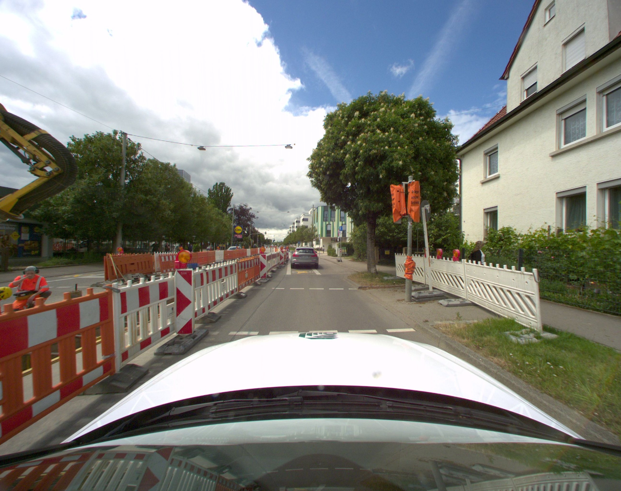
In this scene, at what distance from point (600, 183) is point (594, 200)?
55cm

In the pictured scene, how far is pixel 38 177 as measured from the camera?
15.9 feet

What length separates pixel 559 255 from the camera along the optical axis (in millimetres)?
8599

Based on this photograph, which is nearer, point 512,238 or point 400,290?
point 400,290

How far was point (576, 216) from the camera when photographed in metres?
8.67

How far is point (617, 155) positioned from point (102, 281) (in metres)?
19.4

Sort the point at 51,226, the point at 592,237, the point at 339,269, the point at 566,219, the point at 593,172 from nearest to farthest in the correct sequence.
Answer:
the point at 592,237 < the point at 593,172 < the point at 566,219 < the point at 339,269 < the point at 51,226

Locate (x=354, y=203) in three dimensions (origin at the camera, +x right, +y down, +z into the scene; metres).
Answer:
(1.63, -1.62, 9.51)

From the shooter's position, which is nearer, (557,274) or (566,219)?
(557,274)

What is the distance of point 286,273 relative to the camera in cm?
1277

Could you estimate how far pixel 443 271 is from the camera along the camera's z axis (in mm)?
6615

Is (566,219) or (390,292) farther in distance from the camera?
(566,219)

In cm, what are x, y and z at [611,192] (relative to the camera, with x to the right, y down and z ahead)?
(969, -165, 760)

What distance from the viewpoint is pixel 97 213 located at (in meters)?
16.5

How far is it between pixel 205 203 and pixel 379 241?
2481cm

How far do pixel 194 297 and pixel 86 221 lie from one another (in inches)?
770

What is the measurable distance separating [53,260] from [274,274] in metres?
16.9

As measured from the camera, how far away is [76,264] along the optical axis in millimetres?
15583

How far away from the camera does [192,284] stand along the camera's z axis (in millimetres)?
3771

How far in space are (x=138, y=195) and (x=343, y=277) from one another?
17.4 metres

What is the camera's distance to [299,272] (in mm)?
13280

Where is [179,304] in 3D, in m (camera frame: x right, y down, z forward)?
(-2.21, 0.97, 3.79)

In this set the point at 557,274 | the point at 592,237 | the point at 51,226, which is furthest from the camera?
the point at 51,226
